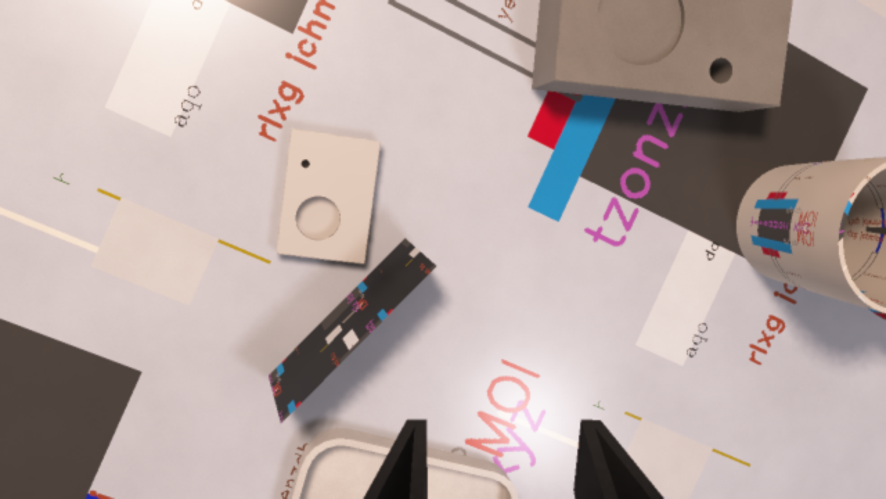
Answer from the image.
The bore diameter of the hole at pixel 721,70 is 1.3 centimeters.
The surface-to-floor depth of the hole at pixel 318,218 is 0.6 centimeters.
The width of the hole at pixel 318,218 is 2.2 centimeters.
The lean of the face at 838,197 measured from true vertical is 1 deg.
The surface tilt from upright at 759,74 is 90 deg.
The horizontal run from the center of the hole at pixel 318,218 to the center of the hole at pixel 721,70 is 21.2 centimeters.
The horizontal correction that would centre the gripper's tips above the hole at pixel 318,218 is 4.1 centimeters.
